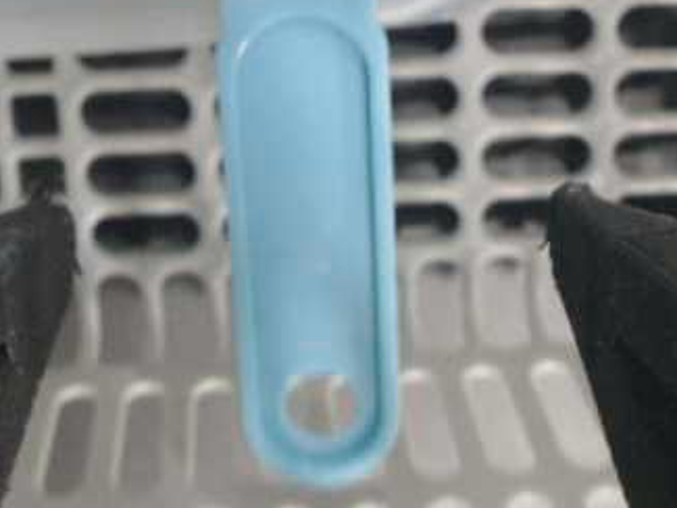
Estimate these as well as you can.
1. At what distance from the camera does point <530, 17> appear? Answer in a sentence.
Measured from the camera, point <530, 17> is 27.8 cm away.
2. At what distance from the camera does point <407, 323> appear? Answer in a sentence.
Measured from the camera, point <407, 323> is 29.5 cm away.
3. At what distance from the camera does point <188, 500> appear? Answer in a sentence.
Measured from the camera, point <188, 500> is 25.8 cm away.
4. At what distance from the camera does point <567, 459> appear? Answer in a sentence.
Measured from the camera, point <567, 459> is 26.5 cm away.
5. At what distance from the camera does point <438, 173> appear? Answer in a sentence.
Measured from the camera, point <438, 173> is 29.0 cm away.
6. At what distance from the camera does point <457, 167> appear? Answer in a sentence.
Measured from the camera, point <457, 167> is 28.7 cm away.
